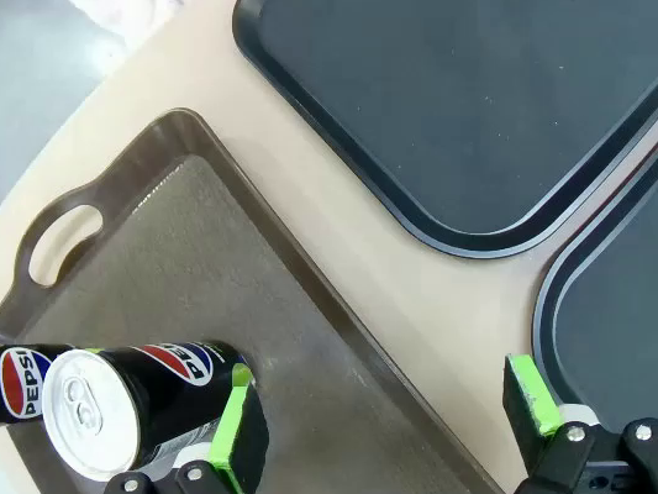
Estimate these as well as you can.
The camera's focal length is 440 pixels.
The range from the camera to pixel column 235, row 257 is 26.5 cm.
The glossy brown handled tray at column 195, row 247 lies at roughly 27.2 cm from the camera.
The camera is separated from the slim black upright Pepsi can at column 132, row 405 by 14.1 cm.
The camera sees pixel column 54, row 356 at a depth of 24.6 cm.
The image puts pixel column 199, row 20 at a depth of 29.9 cm.
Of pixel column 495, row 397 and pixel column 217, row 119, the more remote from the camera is pixel column 217, row 119.
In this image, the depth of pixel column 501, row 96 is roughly 24.2 cm.
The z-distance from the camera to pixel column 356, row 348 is 24.1 cm.
